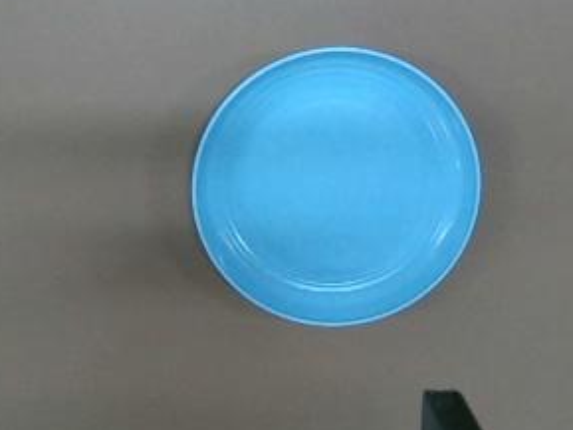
The estimated width of the blue plate is 0.196 metres.
